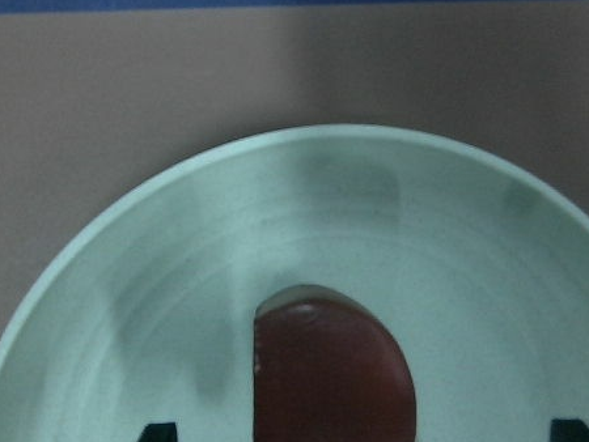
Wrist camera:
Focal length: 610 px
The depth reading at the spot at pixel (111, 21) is 17.9 centimeters.
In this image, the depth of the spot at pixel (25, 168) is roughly 17.9 centimeters.
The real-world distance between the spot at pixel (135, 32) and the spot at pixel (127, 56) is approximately 0.8 centimeters.
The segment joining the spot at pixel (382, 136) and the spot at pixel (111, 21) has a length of 8.8 centimeters.
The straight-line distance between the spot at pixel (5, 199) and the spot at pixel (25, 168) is 1.1 centimeters.
